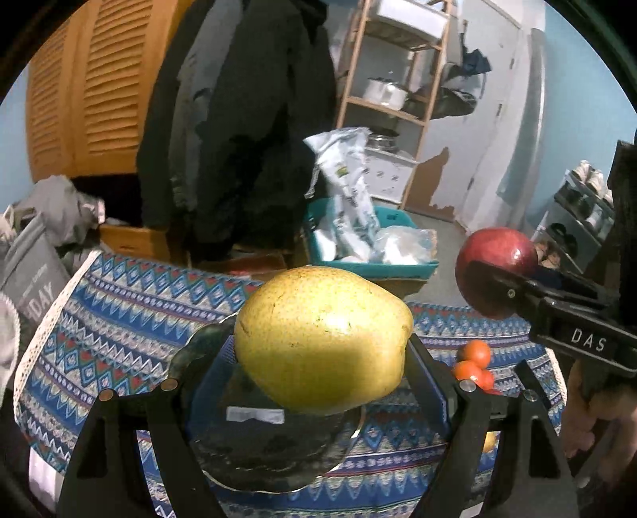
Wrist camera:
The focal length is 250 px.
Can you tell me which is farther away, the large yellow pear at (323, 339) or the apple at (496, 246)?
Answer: The apple.
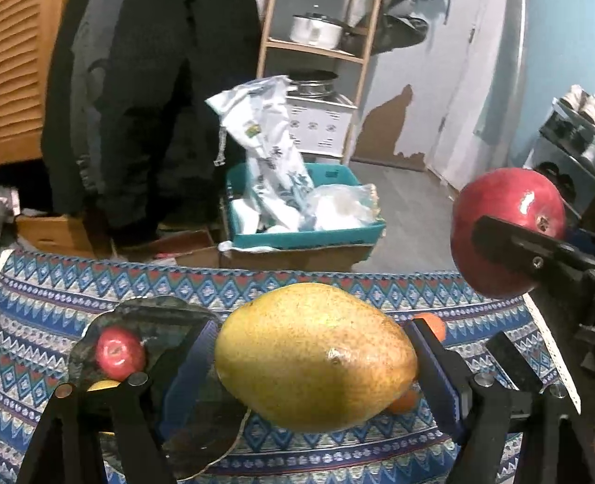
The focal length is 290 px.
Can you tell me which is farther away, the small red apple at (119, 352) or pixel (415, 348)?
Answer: The small red apple at (119, 352).
